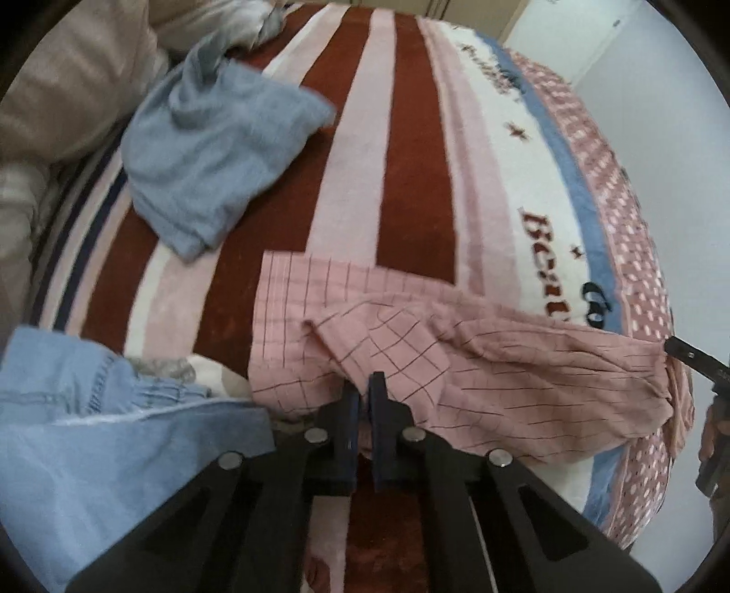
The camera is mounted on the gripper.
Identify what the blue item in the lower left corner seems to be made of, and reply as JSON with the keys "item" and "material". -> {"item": "blue item in the lower left corner", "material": "denim fabric"}
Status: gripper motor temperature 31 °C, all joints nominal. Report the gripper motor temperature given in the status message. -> The gripper motor temperature is 31 °C.
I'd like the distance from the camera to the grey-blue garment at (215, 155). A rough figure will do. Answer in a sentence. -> The grey-blue garment at (215, 155) sits 0.19 metres from the camera.
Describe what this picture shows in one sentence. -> A wrist-mounted or hand-held camera looks down past black gripper fingers at a striped bed cover with a pink checked cloth and blue garments lying on it, while another dark gripper holds the cloth at the right.
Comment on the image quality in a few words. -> Somewhat soft and grainy, dark corners.
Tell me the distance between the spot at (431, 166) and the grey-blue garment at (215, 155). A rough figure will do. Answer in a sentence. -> The real-world distance between the spot at (431, 166) and the grey-blue garment at (215, 155) is approximately 0.22 metres.
